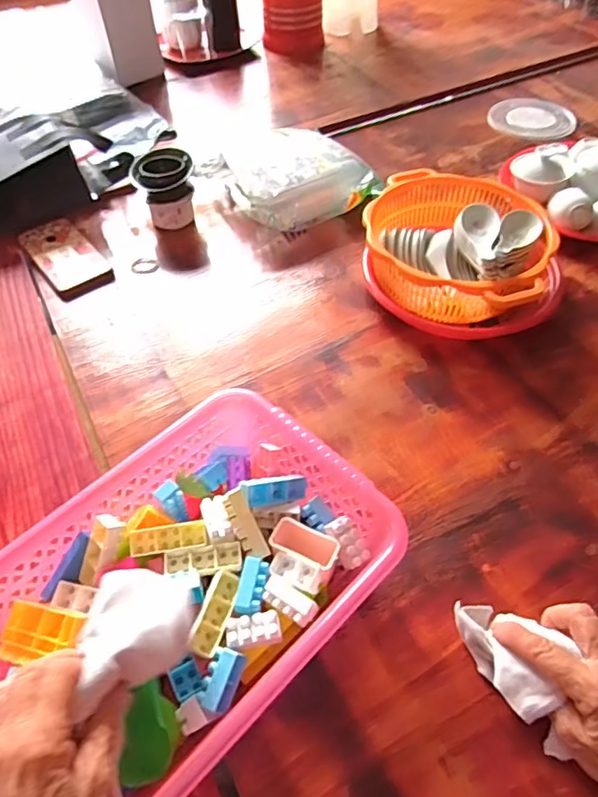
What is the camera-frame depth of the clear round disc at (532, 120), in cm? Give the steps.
Edge pixels: (489, 109), (575, 131)
True span across the view ≈ 15.4 cm
Span in pixels = √((575 − 489)² + (131 − 109)²) = 89 px
Focal length ≈ 550 px
Distance from the camera = focal length × true span ÷ span in pixels = 550 × 15.4 ÷ 89 = 95.2 cm
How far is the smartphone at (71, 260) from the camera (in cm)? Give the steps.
Edge pixels: (40, 225), (93, 289)
True span across the view ≈ 11.3 cm
Span in pixels = √((93 − 40)² + (289 − 225)²) = 83 px
Distance from the camera = focal length × true span ÷ span in pixels = 550 × 11.3 ÷ 83 = 74.9 cm
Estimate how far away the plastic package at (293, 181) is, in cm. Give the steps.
Edge pixels: (228, 184), (382, 185)
True span across the view ≈ 22.7 cm
Span in pixels = √((382 − 228)² + (185 − 184)²) = 154 px
Distance from the camera = focal length × true span ÷ span in pixels = 550 × 22.7 ÷ 154 = 81.1 cm
